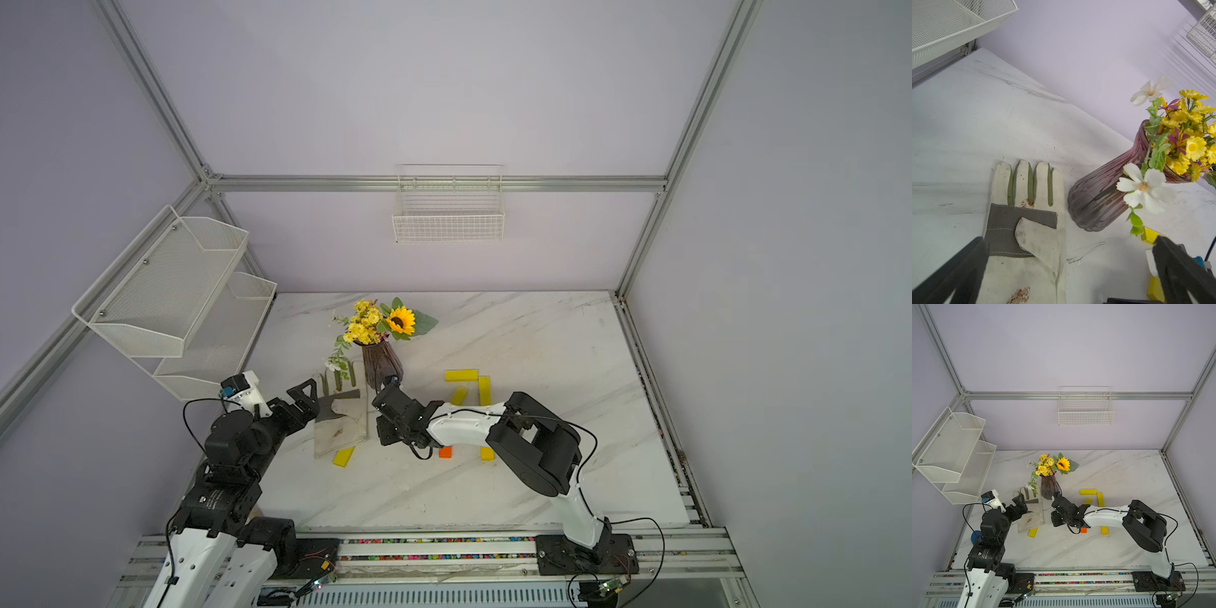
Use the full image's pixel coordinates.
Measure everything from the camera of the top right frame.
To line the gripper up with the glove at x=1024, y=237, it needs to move 7.9 cm left.
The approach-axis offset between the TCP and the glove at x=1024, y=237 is 12.5 cm.
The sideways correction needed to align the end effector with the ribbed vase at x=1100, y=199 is 4.8 cm right.
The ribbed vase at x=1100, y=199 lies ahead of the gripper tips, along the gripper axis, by 16.8 cm.
